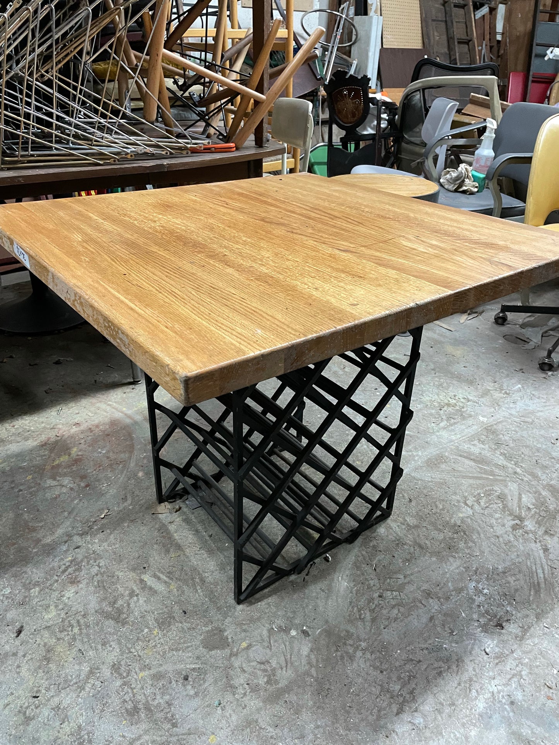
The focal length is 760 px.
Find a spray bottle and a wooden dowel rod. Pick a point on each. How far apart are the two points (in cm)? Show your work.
Spray bottle: at (484, 155), depth ≈ 294.2 cm
Wooden dowel rod: at (203, 73), depth ≈ 200.1 cm
Gap across the image ≈ 98.9 cm
Depth gap = 294.2 − 200.1 = 94.1 cm
Distance = √(gap across the image² + depth gap²) = √(98.9² + 94.1²) = 136.5 cm
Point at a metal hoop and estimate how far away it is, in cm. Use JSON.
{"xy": [332, 13], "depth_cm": 493.5}
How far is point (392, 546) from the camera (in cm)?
179.5
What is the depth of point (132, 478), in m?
1.946
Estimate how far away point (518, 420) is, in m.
2.168
